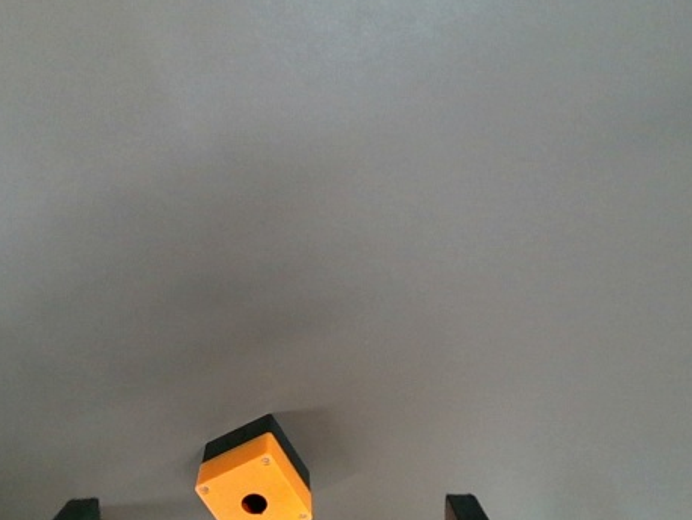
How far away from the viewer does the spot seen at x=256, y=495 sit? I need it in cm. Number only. 49.7
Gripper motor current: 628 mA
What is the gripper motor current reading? 628 mA
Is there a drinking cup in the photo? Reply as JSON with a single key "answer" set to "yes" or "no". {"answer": "no"}
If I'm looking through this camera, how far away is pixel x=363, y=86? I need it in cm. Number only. 45.2
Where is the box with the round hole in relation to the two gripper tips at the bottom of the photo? The box is between the two gripper tips, nearer the left one.
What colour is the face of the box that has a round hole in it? Orange
